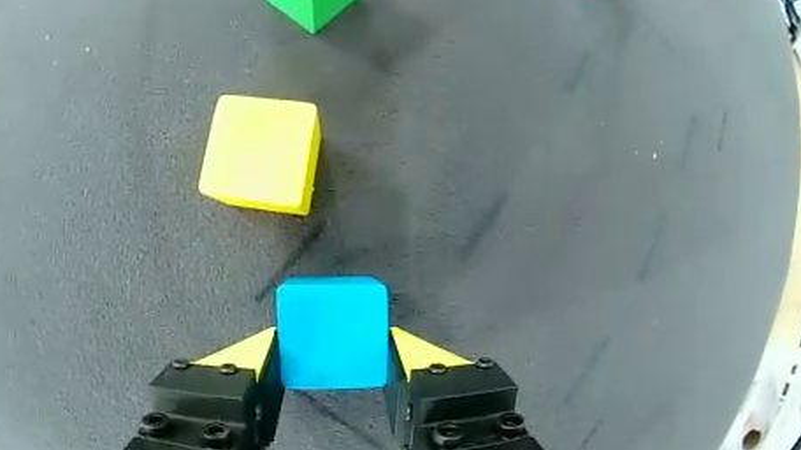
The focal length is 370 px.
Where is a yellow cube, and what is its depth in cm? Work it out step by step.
Location: (262, 153)
Edges: (252, 208), (270, 98)
Size in the image = √((270 − 252)² + (208 − 98)²) = 111 px
True size ≈ 3.1 cm
Depth = focal length × true size / size in the image = 370 × 3.1 / 111 = 10.3 cm
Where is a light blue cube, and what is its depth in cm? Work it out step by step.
Location: (332, 319)
Edges: (278, 333), (389, 333)
Size in the image = 389 − 278 = 111 px
True size ≈ 2.9 cm
Depth = focal length × true size / size in the image = 370 × 2.9 / 111 = 9.7 cm
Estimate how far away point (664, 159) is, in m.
0.133
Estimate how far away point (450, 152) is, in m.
0.131
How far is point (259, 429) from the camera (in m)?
0.070
